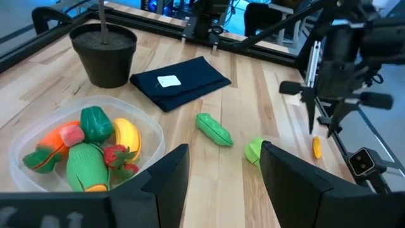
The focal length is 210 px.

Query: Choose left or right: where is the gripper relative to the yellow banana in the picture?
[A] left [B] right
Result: B
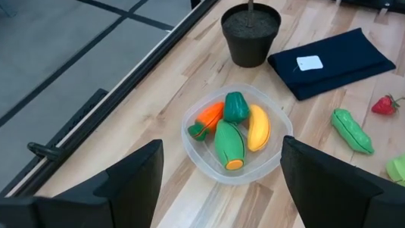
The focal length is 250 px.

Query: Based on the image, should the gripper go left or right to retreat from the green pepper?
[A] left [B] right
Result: A
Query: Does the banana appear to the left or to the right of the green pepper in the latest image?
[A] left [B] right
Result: A
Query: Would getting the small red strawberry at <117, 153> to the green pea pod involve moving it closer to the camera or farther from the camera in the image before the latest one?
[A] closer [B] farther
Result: B
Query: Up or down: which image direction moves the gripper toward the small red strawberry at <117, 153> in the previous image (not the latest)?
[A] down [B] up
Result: A
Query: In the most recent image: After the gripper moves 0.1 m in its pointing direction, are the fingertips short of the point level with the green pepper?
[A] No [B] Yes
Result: B
